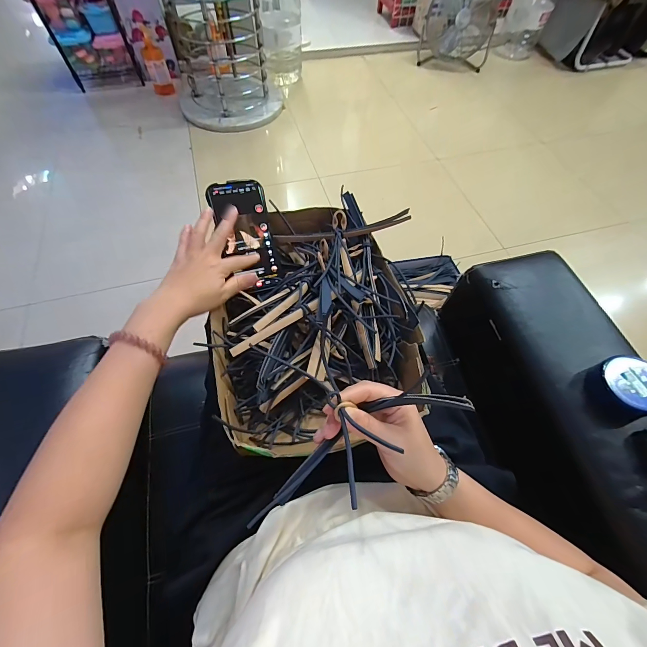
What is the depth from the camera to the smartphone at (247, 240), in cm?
46.8
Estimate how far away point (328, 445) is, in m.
0.216
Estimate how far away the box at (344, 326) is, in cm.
43.8
